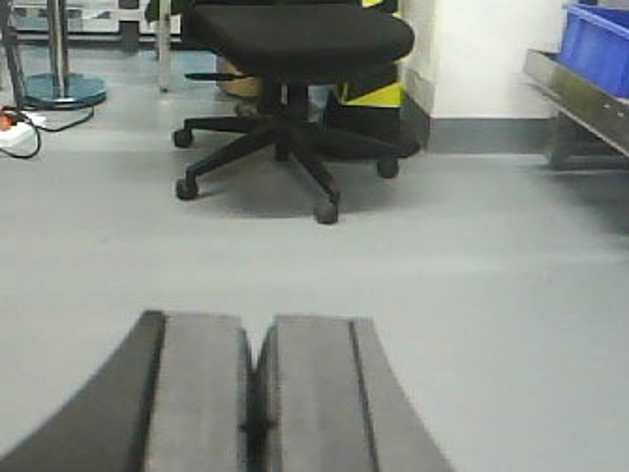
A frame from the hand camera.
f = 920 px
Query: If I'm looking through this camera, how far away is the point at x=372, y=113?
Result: roughly 276.9 cm
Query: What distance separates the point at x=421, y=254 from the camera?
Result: roughly 219.3 cm
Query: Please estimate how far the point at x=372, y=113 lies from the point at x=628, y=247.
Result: roughly 83.1 cm
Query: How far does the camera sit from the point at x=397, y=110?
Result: roughly 277.1 cm
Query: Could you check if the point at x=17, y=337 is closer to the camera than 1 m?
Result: no
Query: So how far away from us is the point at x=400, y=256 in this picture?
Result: roughly 217.4 cm
